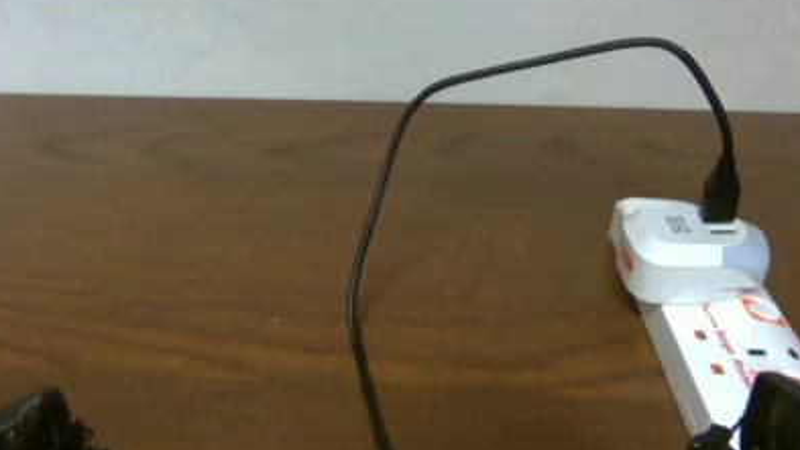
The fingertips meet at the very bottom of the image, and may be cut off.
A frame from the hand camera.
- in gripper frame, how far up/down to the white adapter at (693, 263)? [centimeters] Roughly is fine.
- Down 9 centimeters.
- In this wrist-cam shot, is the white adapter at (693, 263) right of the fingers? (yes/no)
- Yes.
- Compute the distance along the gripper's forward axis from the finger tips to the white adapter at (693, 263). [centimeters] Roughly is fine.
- 21 centimeters.
